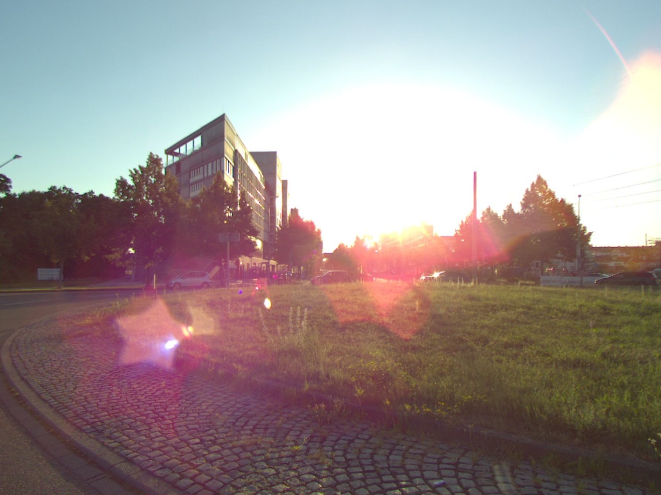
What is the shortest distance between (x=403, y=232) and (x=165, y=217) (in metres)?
27.4

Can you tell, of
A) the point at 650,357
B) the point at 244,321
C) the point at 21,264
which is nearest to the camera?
the point at 650,357

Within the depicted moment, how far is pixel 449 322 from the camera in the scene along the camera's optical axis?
398 inches

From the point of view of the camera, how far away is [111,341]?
8.50m

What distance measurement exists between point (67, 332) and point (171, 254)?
38.3 m

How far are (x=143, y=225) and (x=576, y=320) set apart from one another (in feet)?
135

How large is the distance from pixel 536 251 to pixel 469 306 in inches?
2490

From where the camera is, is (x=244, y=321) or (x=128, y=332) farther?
(x=244, y=321)

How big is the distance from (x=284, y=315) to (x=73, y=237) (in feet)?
120

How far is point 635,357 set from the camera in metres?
6.37

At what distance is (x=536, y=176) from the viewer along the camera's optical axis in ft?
238

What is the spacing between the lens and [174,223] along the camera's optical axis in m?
45.1

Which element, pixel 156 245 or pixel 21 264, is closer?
pixel 156 245

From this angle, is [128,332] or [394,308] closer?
[128,332]

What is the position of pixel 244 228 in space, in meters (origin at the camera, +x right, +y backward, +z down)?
(-10.05, -55.40, -2.12)

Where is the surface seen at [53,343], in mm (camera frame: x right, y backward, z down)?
(-5158, -8541, 1728)

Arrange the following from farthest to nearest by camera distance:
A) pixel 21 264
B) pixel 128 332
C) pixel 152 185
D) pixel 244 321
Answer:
1. pixel 21 264
2. pixel 152 185
3. pixel 244 321
4. pixel 128 332

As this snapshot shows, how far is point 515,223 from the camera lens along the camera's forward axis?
70.9m

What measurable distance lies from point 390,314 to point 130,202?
42.5 meters

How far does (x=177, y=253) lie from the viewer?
46.9 m

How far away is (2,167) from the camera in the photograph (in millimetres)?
35869

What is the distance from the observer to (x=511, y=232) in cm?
7206

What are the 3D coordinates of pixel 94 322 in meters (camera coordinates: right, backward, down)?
(-5.99, -11.75, 1.85)
